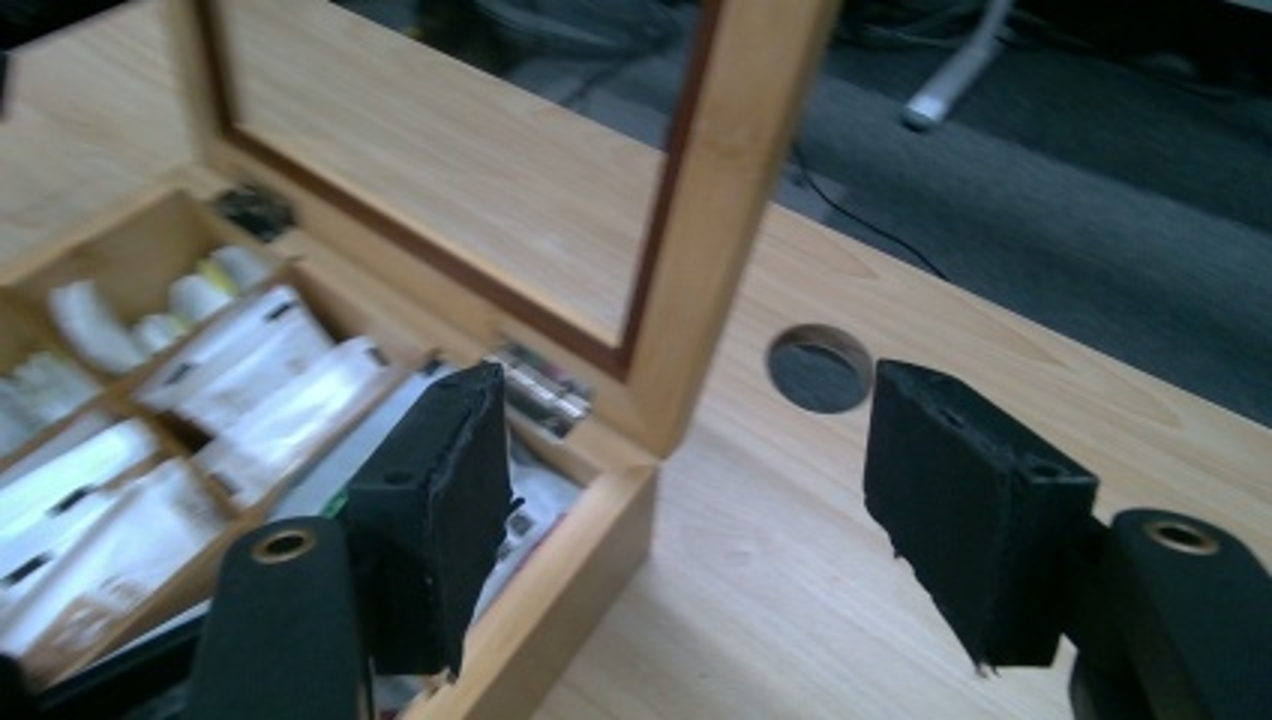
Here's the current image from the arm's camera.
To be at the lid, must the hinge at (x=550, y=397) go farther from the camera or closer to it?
farther
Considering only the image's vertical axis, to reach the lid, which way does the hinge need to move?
up
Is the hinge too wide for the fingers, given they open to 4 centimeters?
no
